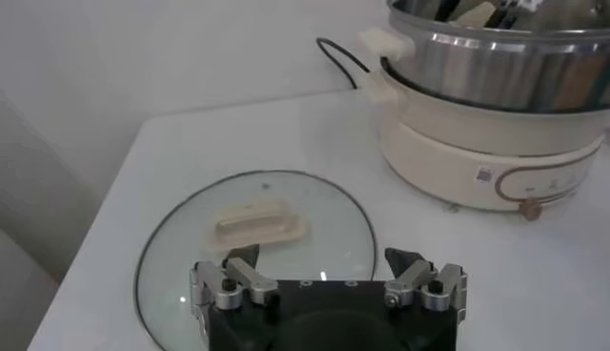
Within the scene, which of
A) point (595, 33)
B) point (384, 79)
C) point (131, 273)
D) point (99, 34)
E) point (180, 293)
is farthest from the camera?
point (99, 34)

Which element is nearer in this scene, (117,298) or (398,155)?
(117,298)

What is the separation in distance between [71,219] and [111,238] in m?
0.466

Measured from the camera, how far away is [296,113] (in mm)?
629

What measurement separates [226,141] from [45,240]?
0.587 metres

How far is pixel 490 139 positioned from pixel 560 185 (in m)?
0.113

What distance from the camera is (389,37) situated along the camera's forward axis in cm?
35.0

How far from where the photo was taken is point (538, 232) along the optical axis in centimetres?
37.4

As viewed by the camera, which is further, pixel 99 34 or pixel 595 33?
pixel 99 34

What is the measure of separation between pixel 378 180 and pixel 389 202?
4.6cm

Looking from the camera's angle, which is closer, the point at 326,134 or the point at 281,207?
the point at 281,207

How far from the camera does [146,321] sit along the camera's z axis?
0.308 m

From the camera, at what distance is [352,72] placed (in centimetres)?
67.6

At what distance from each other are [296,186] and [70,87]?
48.2 centimetres

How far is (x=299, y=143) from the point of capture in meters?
0.547

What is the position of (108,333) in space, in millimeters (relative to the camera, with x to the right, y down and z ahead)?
(-195, 151, 308)

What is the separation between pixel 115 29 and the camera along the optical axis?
1.774 feet

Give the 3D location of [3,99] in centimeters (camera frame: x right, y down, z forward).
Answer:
(-55.2, -14.8, 57.1)

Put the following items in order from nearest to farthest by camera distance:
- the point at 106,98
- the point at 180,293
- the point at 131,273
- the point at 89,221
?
the point at 180,293, the point at 131,273, the point at 106,98, the point at 89,221

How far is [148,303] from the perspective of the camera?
0.324 meters

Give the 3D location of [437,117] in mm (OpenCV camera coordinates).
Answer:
(148, -70, 352)

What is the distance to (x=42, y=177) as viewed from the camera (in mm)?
674

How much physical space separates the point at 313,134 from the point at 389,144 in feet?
0.536
